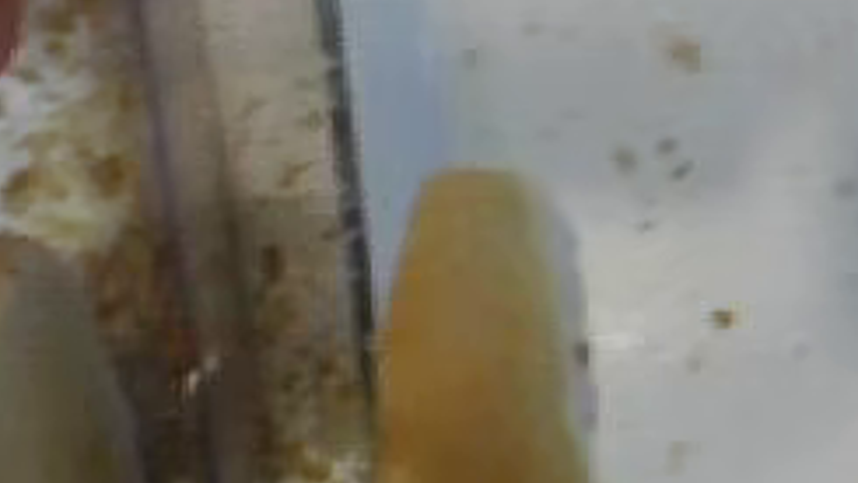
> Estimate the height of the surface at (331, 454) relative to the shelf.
0.0 centimetres
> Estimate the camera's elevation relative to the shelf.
21.0 centimetres
